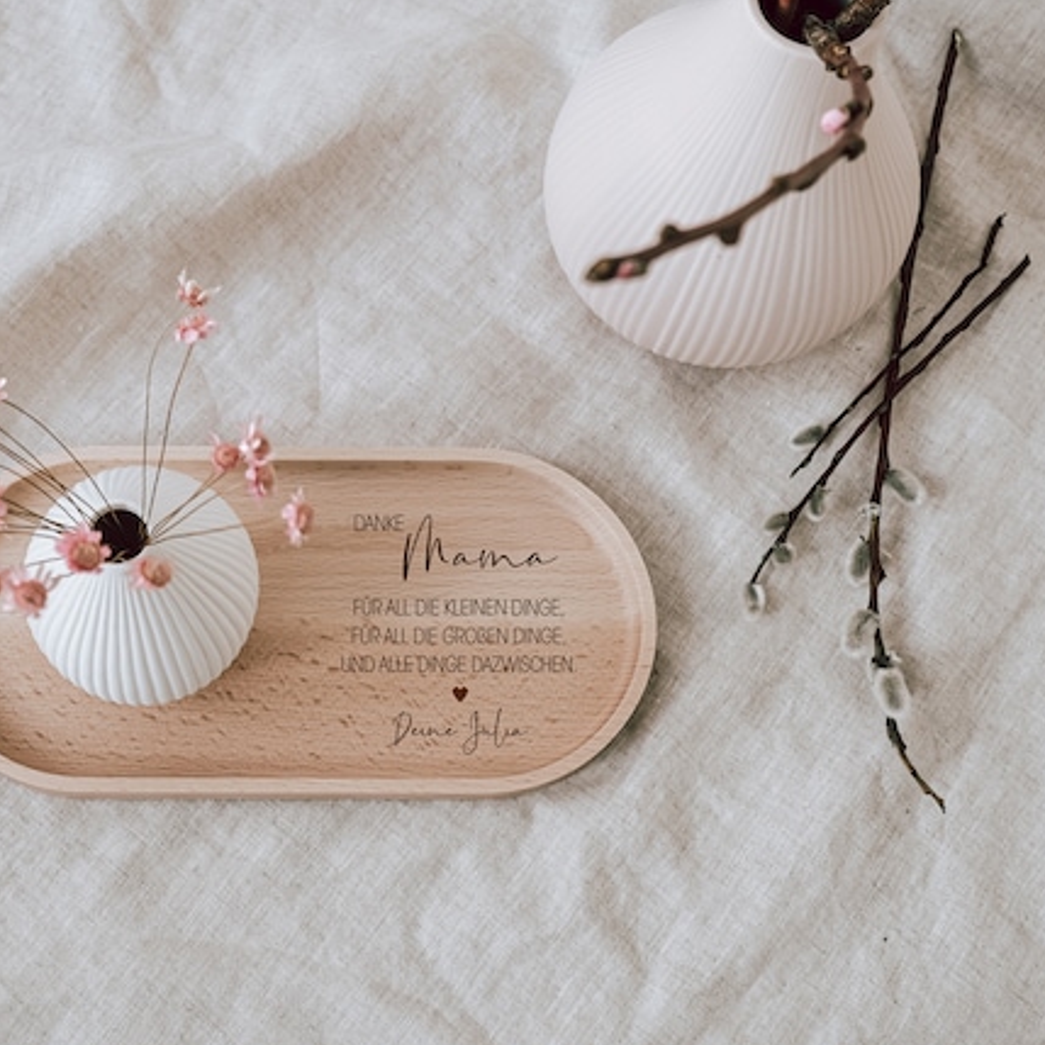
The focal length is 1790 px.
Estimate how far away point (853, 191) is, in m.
0.614
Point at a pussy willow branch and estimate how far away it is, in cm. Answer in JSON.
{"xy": [887, 410], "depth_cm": 68.7}
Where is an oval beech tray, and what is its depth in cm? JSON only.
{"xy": [342, 646], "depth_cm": 66.9}
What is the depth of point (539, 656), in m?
0.670
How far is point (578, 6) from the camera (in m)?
0.756
